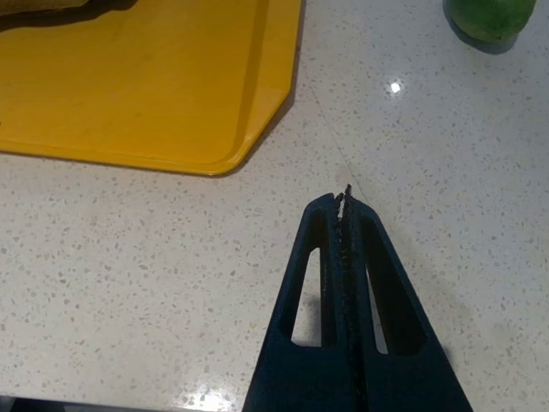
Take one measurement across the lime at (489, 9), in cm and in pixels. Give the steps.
True span ≈ 6.4 cm
Endpoints: (447, 9), (533, 9)
Span in the image = 533 - 447 = 86 px
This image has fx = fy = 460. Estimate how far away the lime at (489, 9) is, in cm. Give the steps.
Distance = focal length · true span / span in the image = 460 · 6.4 / 86 = 34.2 cm
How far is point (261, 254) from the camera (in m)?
0.33
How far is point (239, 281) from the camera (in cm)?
32.7
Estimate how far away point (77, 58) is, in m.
0.37
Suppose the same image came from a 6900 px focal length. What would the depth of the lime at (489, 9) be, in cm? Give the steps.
Distance = focal length · true span / span in the image = 6900 · 6.4 / 86 = 513.5 cm
